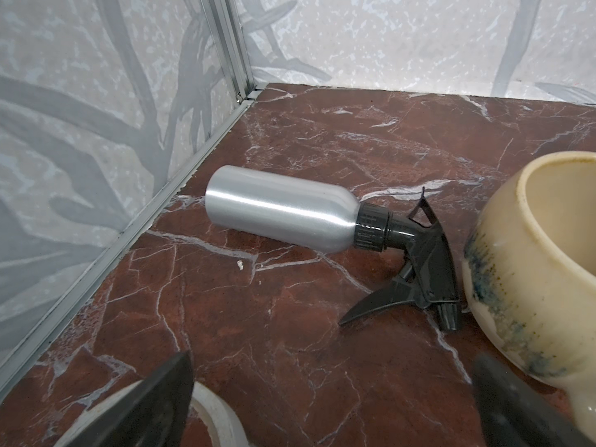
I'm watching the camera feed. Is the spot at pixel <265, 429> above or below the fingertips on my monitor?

below

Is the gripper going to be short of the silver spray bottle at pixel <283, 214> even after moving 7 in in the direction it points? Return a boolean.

false

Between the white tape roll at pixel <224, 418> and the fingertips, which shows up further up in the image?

the fingertips

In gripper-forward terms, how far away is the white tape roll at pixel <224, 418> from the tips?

approximately 0.6 in

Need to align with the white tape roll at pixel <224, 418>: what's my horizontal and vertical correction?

left by 2.0 in, down by 2.1 in

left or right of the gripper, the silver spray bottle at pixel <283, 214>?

left

